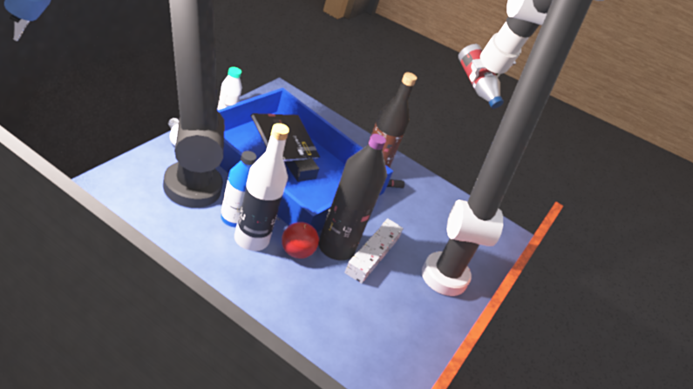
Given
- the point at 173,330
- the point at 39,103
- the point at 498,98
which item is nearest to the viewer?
the point at 173,330

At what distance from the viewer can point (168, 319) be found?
825 mm

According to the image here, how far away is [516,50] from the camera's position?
1378 mm

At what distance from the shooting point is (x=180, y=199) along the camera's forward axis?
4.620 feet

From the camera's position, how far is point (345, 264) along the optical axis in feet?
4.682

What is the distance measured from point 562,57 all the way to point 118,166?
971 millimetres

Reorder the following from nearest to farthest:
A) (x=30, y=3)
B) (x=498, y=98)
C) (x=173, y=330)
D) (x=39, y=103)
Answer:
(x=173, y=330)
(x=30, y=3)
(x=498, y=98)
(x=39, y=103)

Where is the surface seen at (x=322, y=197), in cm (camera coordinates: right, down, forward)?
(-6.0, 0.6, 157.3)

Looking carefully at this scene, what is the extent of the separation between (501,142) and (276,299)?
545mm

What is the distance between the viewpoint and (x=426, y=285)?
145.1 centimetres

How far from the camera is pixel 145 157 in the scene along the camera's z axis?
1.508 metres

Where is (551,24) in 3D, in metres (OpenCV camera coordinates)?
(0.364, -0.302, 1.148)

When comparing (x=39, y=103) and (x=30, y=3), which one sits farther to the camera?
(x=39, y=103)

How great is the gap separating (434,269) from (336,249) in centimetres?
22.8

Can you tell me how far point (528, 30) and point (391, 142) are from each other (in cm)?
43.4

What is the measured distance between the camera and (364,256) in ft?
4.630

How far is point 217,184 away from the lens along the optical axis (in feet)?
4.775

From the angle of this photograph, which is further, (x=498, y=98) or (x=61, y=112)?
(x=61, y=112)

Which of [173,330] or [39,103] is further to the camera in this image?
[39,103]

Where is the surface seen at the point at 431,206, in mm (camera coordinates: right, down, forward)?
(219, 32, 1670)

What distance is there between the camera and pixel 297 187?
1574 mm

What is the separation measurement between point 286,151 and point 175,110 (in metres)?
0.746

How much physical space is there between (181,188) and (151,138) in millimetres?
757
